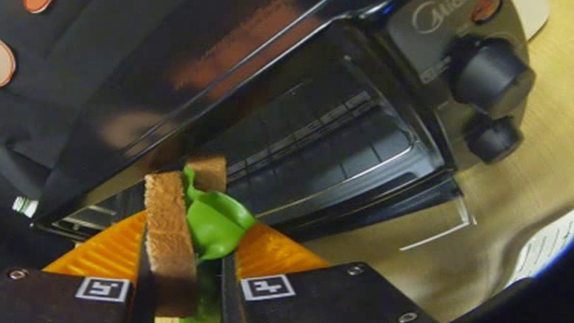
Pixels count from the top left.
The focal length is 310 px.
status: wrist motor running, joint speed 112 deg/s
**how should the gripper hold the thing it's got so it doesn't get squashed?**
gently, with a light squeeze

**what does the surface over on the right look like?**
light tan, like pale wood

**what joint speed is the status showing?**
the joint speed is 112 deg/s.

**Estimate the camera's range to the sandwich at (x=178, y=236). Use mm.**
108

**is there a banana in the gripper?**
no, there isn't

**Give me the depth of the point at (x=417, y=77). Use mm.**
123

